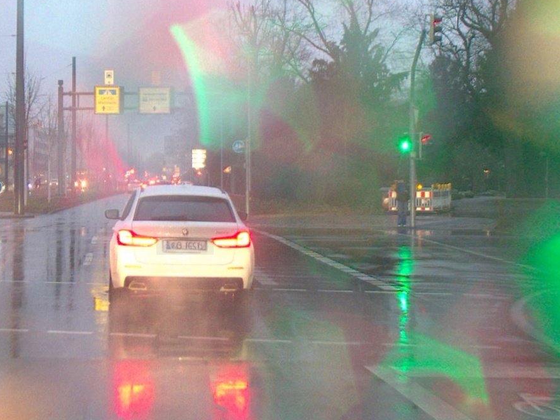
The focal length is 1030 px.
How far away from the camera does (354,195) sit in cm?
4930

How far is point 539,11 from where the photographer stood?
1292 centimetres

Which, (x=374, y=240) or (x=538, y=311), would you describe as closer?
(x=538, y=311)

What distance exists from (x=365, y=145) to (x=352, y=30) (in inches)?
279

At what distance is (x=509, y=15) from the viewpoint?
42.7 feet

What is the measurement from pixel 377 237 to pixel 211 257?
39335 millimetres

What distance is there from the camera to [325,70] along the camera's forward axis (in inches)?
2441

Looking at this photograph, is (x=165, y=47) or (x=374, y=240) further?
(x=165, y=47)

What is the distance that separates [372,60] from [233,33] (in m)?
8.95

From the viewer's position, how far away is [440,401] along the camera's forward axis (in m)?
7.71

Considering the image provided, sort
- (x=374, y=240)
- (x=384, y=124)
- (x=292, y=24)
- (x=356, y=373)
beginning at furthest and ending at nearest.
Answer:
(x=292, y=24)
(x=384, y=124)
(x=374, y=240)
(x=356, y=373)

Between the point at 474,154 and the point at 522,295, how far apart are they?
177cm

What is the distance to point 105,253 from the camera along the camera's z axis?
11.9 meters

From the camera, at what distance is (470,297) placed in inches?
520

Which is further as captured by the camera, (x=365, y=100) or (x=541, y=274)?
(x=365, y=100)

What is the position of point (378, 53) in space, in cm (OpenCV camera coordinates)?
(574, -877, 6073)

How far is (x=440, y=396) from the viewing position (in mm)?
7946

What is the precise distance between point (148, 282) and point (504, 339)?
400 cm

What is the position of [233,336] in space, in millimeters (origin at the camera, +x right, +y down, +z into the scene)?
(-551, 1421, 12151)

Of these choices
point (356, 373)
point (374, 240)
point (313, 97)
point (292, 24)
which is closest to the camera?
point (356, 373)

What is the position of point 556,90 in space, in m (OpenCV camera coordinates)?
(3.41, -1.42, 13.09)

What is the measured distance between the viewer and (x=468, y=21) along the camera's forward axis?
13.1 meters

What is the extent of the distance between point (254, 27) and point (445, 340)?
55387 millimetres
